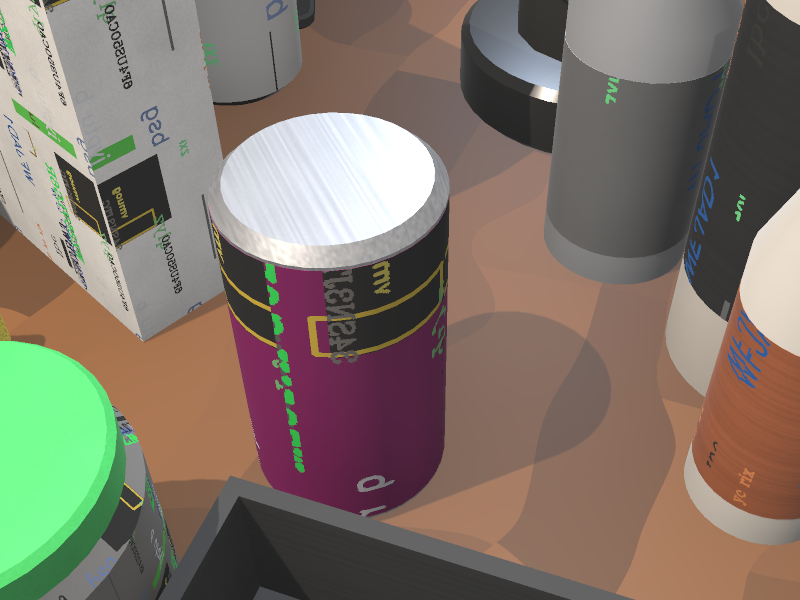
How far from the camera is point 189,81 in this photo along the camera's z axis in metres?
0.345

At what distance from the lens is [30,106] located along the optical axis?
346 mm

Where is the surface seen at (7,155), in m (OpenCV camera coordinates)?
(-0.155, -0.057, 0.396)

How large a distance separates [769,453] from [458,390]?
4.65 inches

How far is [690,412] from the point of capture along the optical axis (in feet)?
1.196

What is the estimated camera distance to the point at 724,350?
29.7cm

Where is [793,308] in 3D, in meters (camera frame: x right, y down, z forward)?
(0.102, 0.002, 0.259)

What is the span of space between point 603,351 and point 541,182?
0.106m

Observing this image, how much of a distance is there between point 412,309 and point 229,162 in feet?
0.212

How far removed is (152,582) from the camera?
0.263 meters

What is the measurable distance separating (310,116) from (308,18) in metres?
0.290

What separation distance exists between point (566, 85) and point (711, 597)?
186 mm

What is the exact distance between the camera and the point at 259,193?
0.870 feet

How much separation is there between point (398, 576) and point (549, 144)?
0.826ft

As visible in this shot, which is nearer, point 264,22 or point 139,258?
point 139,258

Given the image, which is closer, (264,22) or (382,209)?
(382,209)

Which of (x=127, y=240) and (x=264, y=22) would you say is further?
(x=264, y=22)

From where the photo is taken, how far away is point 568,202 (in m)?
0.398

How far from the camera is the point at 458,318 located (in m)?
0.401

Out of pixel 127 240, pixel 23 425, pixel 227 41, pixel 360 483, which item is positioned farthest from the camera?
pixel 227 41

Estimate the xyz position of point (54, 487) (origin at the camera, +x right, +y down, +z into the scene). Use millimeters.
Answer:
(-80, 43, 232)

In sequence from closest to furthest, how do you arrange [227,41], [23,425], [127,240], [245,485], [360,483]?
1. [23,425]
2. [245,485]
3. [360,483]
4. [127,240]
5. [227,41]

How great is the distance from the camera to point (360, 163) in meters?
0.274
